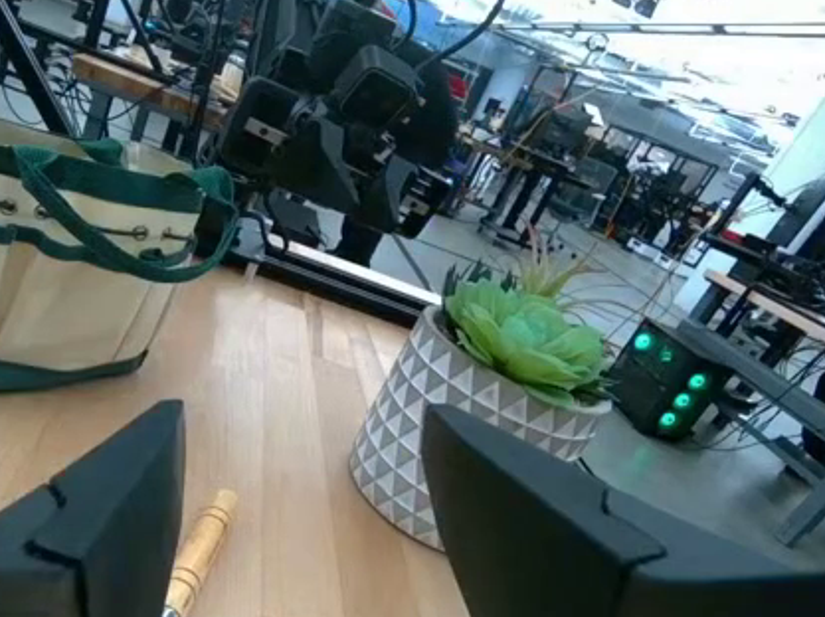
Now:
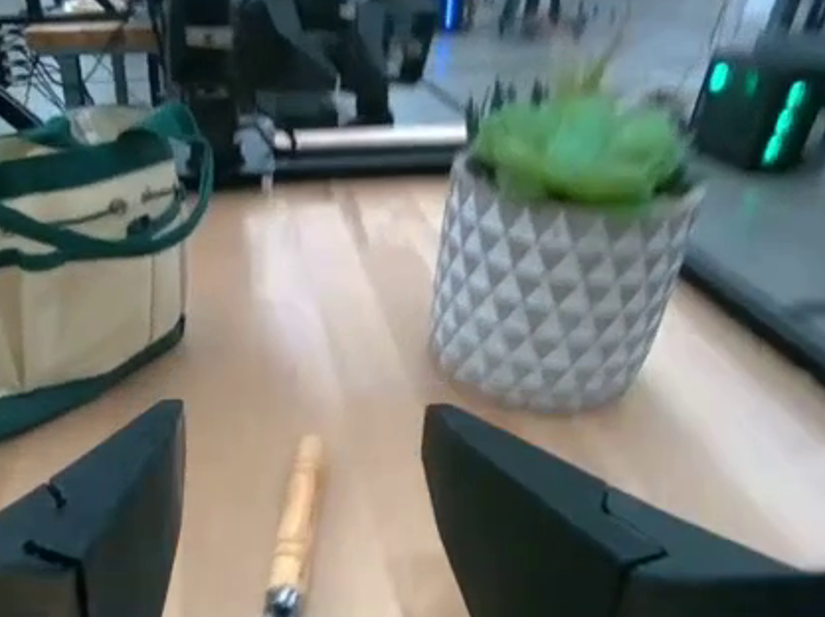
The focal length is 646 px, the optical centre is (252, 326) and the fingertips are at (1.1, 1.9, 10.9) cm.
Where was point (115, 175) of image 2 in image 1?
[147, 206]
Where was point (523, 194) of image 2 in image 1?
[474, 353]
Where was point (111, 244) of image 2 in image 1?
[131, 258]
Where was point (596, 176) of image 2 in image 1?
[533, 361]
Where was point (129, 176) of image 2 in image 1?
[158, 212]
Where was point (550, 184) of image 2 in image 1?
[497, 354]
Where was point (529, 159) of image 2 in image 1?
[488, 326]
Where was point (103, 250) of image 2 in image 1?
[119, 261]
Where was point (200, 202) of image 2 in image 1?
[214, 257]
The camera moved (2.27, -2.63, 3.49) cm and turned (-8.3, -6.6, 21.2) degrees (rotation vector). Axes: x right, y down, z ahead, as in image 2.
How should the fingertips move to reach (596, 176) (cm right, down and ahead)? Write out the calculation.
In image 1: (533, 361)
Lens distortion: small
Corrected for the turn = (533, 361) rotated by (8.3, 6.6, -21.2) degrees = (605, 142)
Shift in y = 142 - 176 = -34 px
Pixels from centre = 142 - 326 = -184 px
Depth = (focal length · move down - pixels from centre · move ahead) / shift = (646 · (-2.63) - (-184) · 3.49) / (-34) = (-1698.98 - (-642.16)) / (-34) = -1056.82 / (-34) = 31.1 cm
Right of the camera ≈ 16.7 cm
Down from the camera ≈ -7.3 cm
From the fingertips = (right, down, depth) - fingertips = (16.7, -7.3, 31.1) - (1.1, 1.9, 10.9) = (15.6, -9.2, 20.2) cm
Between the fingers? no
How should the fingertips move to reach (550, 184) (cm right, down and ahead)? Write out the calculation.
In image 1: (497, 354)
Lens distortion: small
Corrected for the turn = (497, 354) rotated by (8.3, 6.6, -21.2) degrees = (564, 150)
Shift in y = 150 - 184 = -34 px
Pixels from centre = 150 - 326 = -176 px
Depth = (focal length · move down - pixels from centre · move ahead) / shift = (646 · (-2.63) - (-176) · 3.49) / (-34) = (-1698.98 - (-614.24)) / (-34) = -1084.74 / (-34) = 31.9 cm
Right of the camera ≈ 14.9 cm
Down from the camera ≈ -7.1 cm
From the fingertips = (right, down, depth) - fingertips = (14.9, -7.1, 31.9) - (1.1, 1.9, 10.9) = (13.8, -9.0, 21.0) cm
Between the fingers? no
